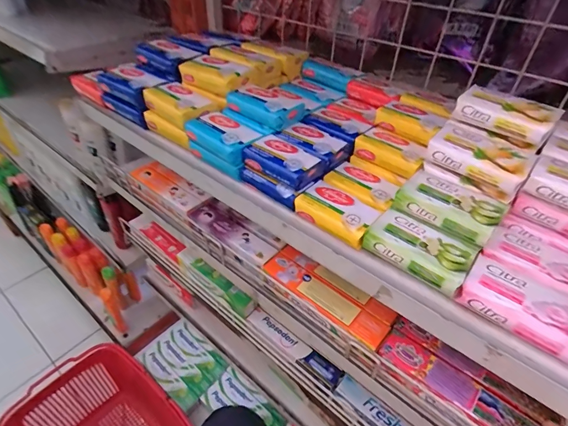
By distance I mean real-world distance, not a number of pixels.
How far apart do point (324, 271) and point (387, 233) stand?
0.483ft

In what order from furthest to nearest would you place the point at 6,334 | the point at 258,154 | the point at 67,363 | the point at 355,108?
the point at 6,334
the point at 67,363
the point at 355,108
the point at 258,154

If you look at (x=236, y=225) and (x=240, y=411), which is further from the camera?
(x=240, y=411)

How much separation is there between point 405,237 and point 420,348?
0.140 metres

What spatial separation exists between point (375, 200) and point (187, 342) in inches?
31.08

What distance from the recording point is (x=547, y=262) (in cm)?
27.7

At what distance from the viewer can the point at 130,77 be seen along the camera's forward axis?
468mm

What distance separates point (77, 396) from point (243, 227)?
738 millimetres

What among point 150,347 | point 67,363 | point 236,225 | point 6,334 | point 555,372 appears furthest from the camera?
point 6,334

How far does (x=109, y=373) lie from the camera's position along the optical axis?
2.979ft

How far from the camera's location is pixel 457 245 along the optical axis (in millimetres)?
285

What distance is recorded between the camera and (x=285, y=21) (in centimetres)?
59.4

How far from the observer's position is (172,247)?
0.651 m

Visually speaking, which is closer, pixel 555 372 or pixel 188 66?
pixel 555 372

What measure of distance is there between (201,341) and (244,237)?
60.0 centimetres

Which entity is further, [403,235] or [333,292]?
[333,292]

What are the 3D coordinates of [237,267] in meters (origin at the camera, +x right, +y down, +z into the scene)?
(-0.065, 0.076, 0.481)

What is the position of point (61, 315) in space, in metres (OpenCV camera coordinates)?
(-0.882, 0.408, 1.357)

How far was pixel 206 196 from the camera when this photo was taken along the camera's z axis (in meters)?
0.541

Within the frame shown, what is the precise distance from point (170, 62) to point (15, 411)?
82.2cm

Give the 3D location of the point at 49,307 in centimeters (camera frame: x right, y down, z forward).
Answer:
(-90.1, 36.4, 131.8)

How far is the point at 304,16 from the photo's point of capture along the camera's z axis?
0.628 m

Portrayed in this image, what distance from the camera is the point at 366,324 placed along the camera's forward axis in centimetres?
37.7
